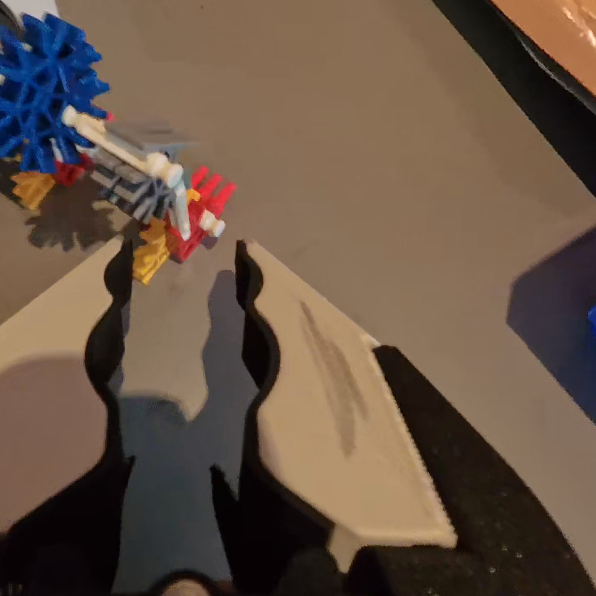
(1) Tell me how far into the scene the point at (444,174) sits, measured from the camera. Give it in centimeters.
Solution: 21.3 cm
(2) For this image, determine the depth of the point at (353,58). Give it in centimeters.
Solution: 22.7 cm
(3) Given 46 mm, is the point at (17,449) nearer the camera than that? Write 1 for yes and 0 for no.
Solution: 0
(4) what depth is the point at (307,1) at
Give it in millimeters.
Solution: 235 mm
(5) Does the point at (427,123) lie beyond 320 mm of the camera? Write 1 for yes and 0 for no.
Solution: 0
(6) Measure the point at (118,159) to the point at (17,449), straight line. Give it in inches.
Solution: 3.3 in
